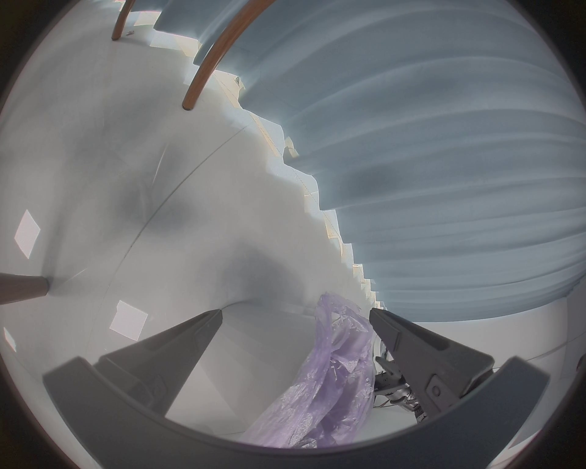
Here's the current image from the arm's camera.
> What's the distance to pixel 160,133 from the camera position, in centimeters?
21.6 centimeters.
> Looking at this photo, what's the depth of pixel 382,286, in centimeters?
93.6 centimeters.
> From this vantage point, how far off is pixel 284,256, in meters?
0.467 meters.
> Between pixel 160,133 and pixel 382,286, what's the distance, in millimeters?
1241 millimeters.
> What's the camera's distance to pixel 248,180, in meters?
0.386 meters.
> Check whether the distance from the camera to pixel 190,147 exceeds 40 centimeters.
No.
